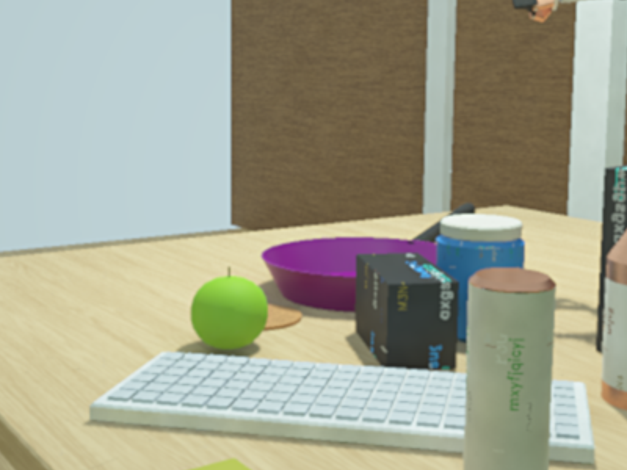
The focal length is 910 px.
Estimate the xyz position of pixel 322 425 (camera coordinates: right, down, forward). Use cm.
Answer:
(0.7, 13.2, 64.4)

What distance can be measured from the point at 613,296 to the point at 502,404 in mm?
206

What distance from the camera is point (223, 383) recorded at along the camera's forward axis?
0.718 meters

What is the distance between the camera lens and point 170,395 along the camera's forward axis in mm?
691

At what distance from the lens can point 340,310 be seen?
3.256 ft

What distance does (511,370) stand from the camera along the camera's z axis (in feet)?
1.769

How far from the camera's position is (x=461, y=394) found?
0.691 meters

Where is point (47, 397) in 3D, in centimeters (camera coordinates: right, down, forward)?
(-20.6, 12.6, 73.9)

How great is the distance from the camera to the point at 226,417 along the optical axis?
660 millimetres

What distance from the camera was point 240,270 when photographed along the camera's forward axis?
3.938 feet

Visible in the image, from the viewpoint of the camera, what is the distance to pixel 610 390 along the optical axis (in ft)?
2.339
